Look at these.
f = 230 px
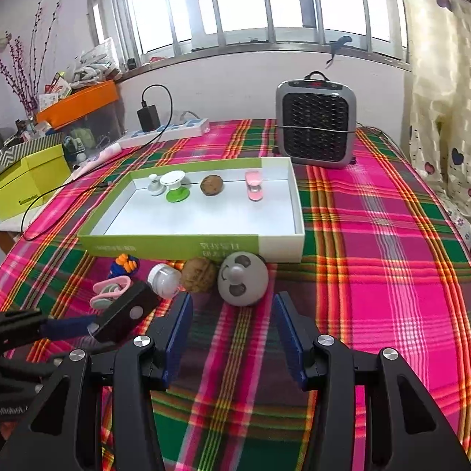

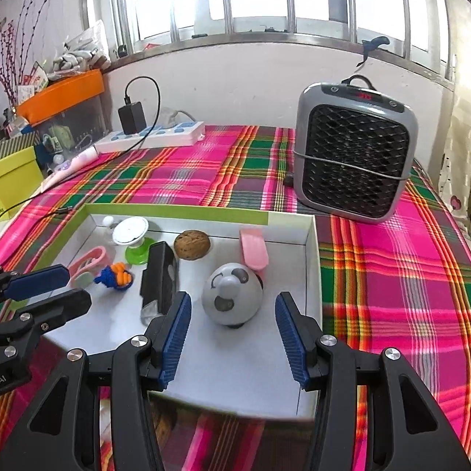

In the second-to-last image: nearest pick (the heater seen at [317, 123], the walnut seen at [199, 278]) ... The walnut.
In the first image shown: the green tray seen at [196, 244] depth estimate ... 19.4 cm.
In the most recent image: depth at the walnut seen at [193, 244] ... 17.6 cm.
